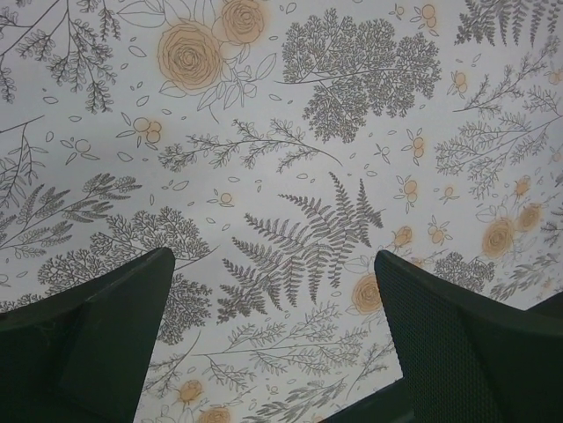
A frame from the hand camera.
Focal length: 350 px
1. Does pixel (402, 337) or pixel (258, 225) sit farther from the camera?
Pixel (258, 225) is further away.
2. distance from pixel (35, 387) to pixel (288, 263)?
Around 21.5 centimetres, point to point.
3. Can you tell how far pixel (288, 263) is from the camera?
It's about 27.3 centimetres away.
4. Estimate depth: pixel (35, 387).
Looks like 6.6 centimetres.
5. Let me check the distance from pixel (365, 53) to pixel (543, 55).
approx 17.7 centimetres
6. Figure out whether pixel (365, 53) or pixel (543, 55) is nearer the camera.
Pixel (365, 53).
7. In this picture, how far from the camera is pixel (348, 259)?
I'd say 29.0 centimetres.
